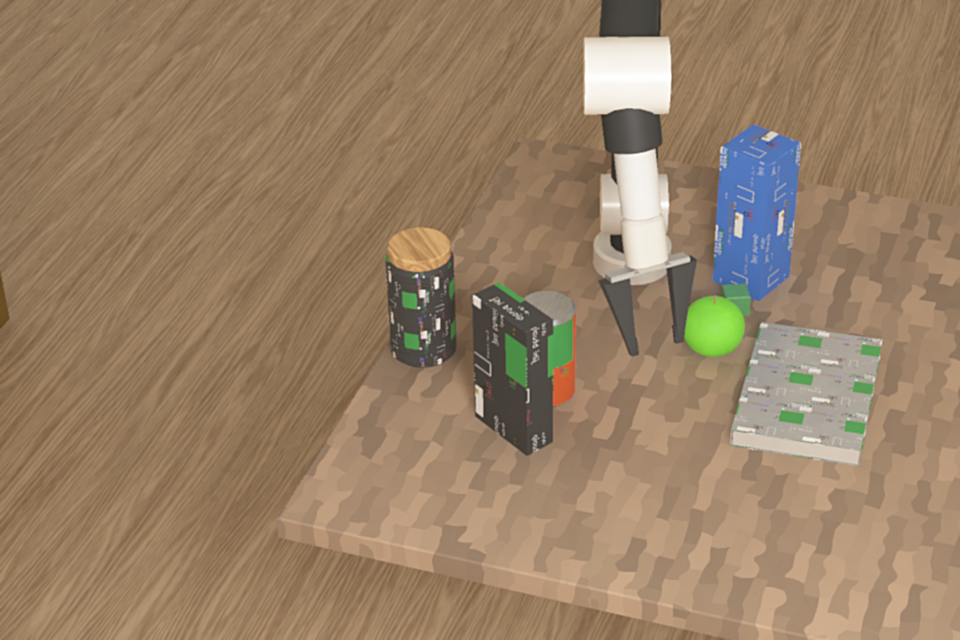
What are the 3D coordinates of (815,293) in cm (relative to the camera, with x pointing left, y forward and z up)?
(-41.1, 245.5, 3.2)

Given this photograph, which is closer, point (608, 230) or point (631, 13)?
point (631, 13)

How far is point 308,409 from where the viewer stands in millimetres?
3573

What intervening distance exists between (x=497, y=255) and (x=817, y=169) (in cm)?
180.7

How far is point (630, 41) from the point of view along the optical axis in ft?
6.21

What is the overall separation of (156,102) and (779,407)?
253.6cm

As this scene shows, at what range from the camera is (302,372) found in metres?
3.66

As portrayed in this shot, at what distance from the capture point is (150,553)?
3276 millimetres

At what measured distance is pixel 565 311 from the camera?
2.23 metres

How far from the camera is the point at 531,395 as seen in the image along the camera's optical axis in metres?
2.17

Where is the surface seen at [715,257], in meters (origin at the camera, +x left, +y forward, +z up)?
(-0.289, 2.456, 0.077)

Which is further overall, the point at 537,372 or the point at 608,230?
the point at 608,230

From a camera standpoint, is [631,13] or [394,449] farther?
[394,449]

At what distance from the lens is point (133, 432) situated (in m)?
3.53

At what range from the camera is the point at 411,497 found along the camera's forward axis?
7.096ft

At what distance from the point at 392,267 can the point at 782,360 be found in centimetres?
46.2

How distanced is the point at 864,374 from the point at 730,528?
0.29 m
